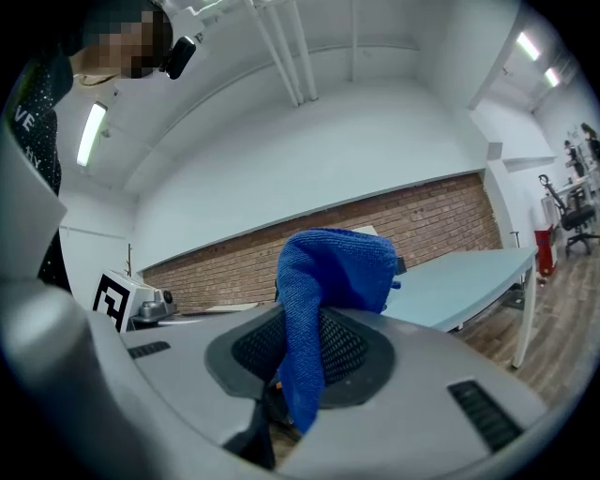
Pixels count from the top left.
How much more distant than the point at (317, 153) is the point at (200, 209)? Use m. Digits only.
0.25
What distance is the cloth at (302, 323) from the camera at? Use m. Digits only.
0.09
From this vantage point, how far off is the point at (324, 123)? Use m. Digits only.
1.24
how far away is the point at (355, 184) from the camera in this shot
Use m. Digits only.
1.09
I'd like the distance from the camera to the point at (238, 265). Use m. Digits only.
1.39
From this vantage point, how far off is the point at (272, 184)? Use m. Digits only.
1.27
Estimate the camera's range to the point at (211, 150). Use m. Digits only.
1.56
